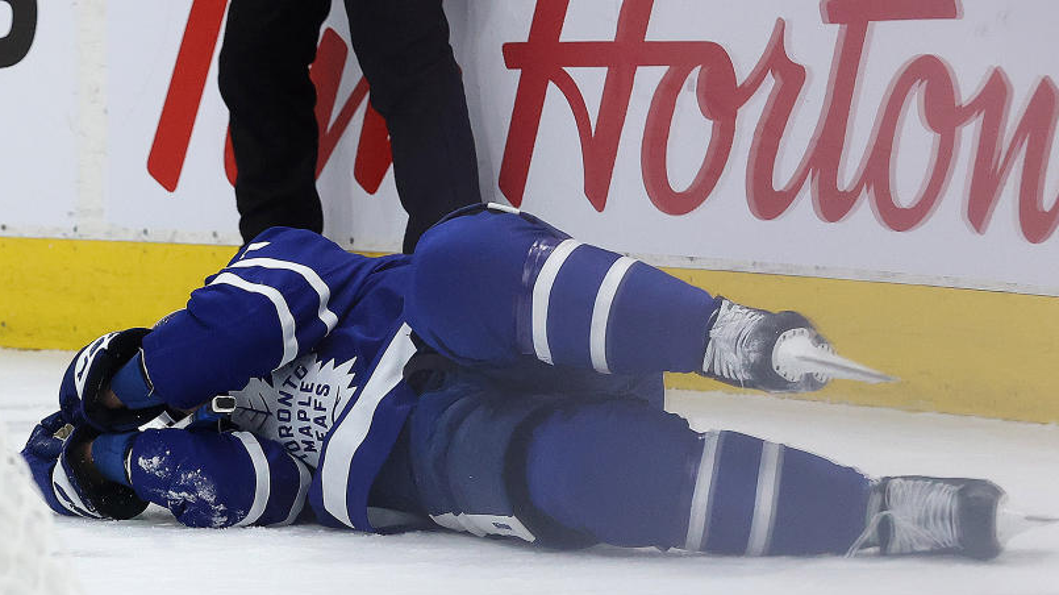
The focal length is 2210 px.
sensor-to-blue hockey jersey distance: 4.0 meters
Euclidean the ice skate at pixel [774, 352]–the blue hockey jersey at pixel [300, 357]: 1.1 meters
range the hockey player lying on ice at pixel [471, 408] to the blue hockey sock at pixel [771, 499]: 0.5 meters
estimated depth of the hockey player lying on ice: 3.8 meters
